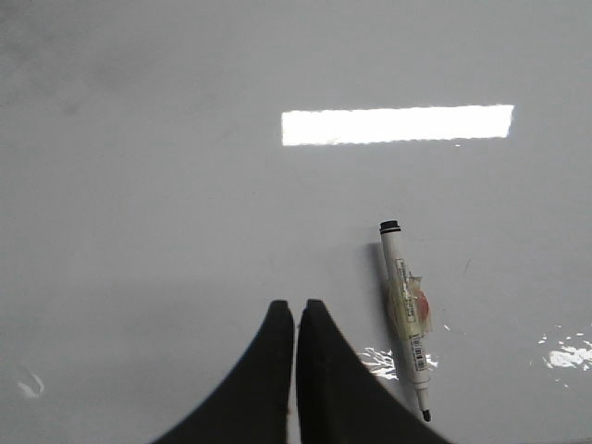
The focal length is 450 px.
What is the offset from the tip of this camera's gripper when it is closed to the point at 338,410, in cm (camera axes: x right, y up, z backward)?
(0.7, 0.2, 4.7)

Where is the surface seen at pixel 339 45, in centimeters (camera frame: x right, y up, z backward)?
(3.7, 13.9, -40.5)

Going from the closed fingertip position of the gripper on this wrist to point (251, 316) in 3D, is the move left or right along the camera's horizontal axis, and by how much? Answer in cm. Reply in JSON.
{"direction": "left", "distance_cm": 3.3}

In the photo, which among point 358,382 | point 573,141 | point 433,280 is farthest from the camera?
point 573,141

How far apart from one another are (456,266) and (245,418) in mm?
321

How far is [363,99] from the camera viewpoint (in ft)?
1.289

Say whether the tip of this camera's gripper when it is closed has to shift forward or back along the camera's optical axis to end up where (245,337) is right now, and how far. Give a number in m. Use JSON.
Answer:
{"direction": "forward", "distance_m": 0.219}

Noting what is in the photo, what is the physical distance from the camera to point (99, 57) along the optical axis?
0.389 meters

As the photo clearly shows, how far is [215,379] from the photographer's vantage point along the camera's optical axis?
1.071 ft

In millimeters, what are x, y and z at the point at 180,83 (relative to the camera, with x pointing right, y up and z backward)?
(-98, 101, -387)

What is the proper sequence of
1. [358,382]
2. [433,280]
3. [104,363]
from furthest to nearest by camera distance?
1. [433,280]
2. [104,363]
3. [358,382]

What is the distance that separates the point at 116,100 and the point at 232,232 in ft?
0.488

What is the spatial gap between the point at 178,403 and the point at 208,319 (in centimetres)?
5.9

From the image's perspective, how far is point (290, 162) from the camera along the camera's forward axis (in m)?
0.375

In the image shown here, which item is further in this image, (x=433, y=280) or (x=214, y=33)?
(x=214, y=33)

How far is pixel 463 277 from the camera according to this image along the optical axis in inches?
14.03

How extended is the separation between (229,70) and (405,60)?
155mm

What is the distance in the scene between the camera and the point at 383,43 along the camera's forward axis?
16.08 inches

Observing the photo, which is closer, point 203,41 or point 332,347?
point 332,347

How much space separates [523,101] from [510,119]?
0.074 ft

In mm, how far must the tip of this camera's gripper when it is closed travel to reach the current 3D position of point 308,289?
233

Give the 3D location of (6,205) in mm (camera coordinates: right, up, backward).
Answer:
(-221, -2, -351)

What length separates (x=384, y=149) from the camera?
1.252 feet

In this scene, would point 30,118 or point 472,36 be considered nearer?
point 30,118

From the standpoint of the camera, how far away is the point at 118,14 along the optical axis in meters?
0.400

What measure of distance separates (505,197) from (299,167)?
0.171 meters

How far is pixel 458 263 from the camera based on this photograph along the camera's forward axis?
35.9cm
